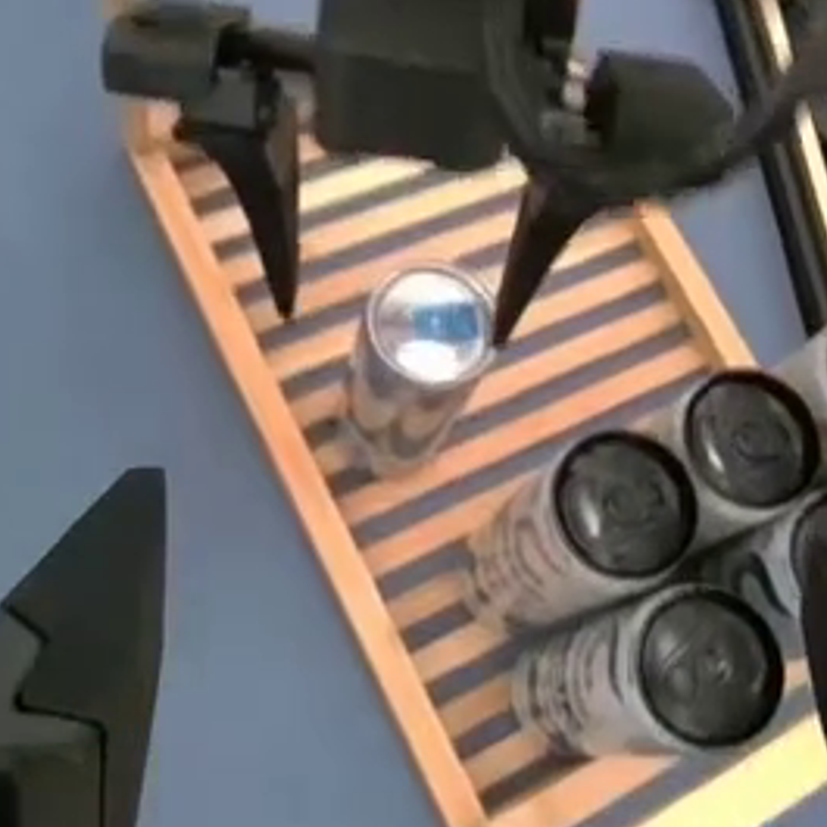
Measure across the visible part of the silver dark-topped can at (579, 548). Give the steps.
Real span ~ 5.4 cm
Edges: (550, 466), (601, 607)
Span in the image = sqrt((601 - 550)**2 + (607 - 466)**2) = 150 px
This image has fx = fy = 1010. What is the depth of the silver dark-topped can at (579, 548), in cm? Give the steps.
Depth = focal length * real span / span in the image = 1010 * 5.4 / 150 = 36.4 cm
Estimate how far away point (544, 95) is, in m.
0.245
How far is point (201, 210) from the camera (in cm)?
51.7
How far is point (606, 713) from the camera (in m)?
0.363
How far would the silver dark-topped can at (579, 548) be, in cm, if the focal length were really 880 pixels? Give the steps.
Depth = focal length * real span / span in the image = 880 * 5.4 / 150 = 31.7 cm
